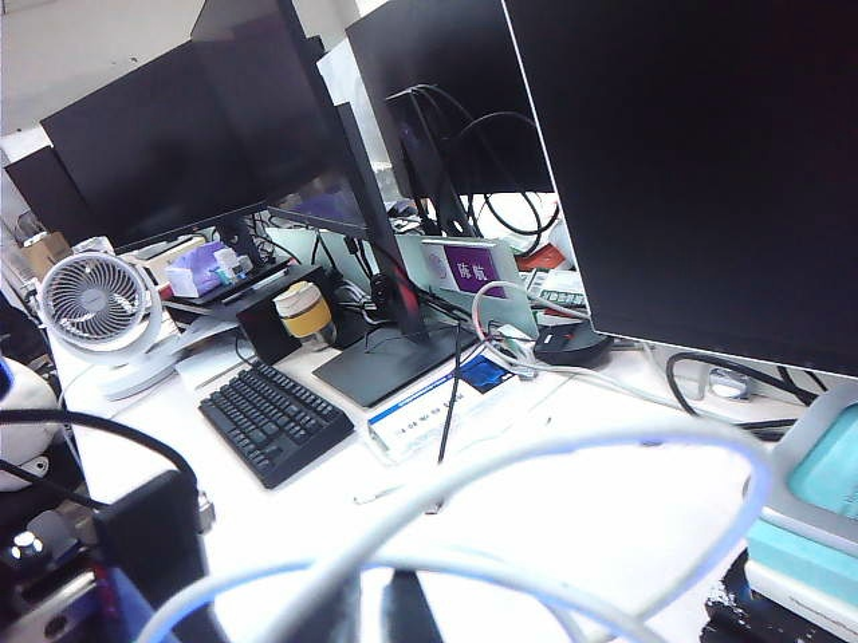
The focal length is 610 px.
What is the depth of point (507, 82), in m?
0.80
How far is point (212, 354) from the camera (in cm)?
132.3
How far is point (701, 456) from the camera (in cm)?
56.5
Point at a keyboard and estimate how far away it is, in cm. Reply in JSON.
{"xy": [278, 425], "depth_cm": 85.1}
